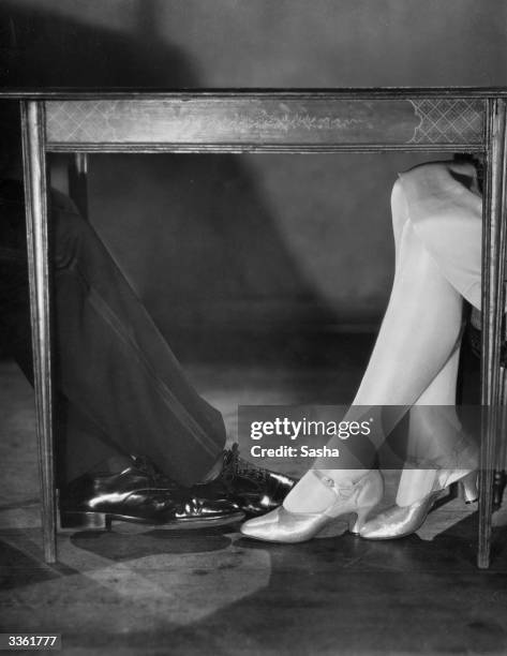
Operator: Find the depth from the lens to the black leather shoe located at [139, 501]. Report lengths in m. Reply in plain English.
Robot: Maybe 2.20 m.
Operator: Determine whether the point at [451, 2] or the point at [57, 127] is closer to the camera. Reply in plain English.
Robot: the point at [57, 127]
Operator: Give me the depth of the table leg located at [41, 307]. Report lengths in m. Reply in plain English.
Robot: About 2.01 m from the camera.
